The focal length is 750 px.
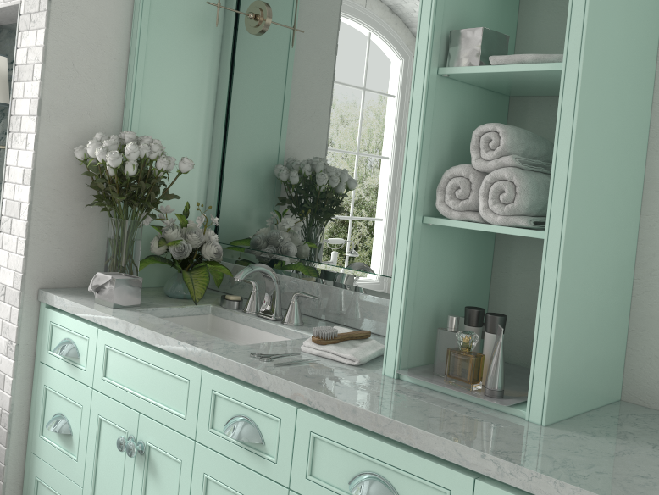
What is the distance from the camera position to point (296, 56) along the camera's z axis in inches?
118

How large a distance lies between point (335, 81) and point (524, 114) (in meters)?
0.84

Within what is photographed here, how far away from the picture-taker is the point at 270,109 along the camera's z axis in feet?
10.2

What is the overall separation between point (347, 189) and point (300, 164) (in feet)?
0.93

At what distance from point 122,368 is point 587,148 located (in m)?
1.64

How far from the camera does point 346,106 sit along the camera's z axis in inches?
111

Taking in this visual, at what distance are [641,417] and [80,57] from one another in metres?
2.35

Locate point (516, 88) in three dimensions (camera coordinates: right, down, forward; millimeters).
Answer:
(548, -465, 2167)

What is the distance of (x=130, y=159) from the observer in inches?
109

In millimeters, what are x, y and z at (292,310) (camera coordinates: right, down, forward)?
(-132, 225, 2720)

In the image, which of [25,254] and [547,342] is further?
[25,254]

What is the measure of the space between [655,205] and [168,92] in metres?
2.02

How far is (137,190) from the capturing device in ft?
9.34

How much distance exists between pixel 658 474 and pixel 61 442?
2096 mm

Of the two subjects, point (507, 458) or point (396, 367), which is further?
point (396, 367)

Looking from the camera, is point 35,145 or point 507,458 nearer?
point 507,458

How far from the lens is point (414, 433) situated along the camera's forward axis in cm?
169

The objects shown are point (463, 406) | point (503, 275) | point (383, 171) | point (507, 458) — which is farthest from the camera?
point (383, 171)

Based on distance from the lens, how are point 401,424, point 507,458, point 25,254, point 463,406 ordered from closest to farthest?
point 507,458, point 401,424, point 463,406, point 25,254

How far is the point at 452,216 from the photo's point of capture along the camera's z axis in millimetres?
2010

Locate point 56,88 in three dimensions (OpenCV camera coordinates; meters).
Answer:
(-1.05, -0.61, 2.88)

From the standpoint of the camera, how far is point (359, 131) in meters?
2.77

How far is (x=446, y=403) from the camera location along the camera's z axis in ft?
6.25
